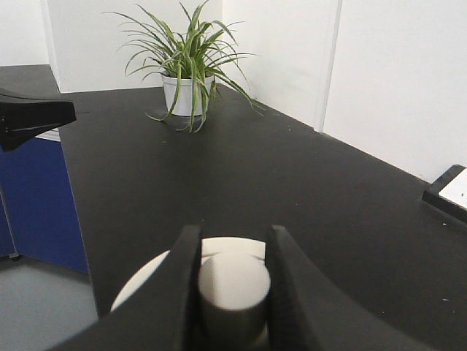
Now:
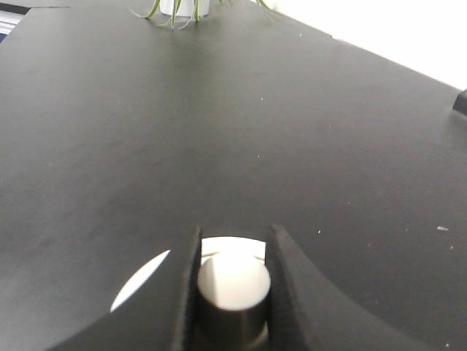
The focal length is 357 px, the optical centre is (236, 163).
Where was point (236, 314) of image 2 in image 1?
moved
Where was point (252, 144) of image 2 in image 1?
[311, 249]
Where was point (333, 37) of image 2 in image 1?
[315, 130]
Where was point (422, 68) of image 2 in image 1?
[391, 161]
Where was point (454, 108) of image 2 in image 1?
[423, 199]
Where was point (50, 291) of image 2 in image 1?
out of view
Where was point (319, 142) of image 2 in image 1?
[352, 241]
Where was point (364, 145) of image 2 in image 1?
[380, 240]
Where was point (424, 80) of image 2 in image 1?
[395, 172]
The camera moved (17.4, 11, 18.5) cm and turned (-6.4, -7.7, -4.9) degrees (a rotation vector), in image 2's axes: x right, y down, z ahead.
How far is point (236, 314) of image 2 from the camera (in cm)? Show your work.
In image 1: it moved, so can't triangulate
Depth by eye ~ 9.3 cm
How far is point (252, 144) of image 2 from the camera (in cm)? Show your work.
In image 1: (311, 249)
Lens distortion: small
Corrected for the turn = (311, 249) rotated by (6.4, 7.7, 4.9) degrees = (354, 218)
Shift in x = 354 - 252 = 102 px
Pixels from centre = 354 - 236 = 118 px
Depth = (focal length * move right - pixels from centre * move ahead) / shift = (357 * 17.4 - 118 * 18.5) / 102 = (6211.8 - 2183) / 102 = 4028.8 / 102 = 39.5 cm
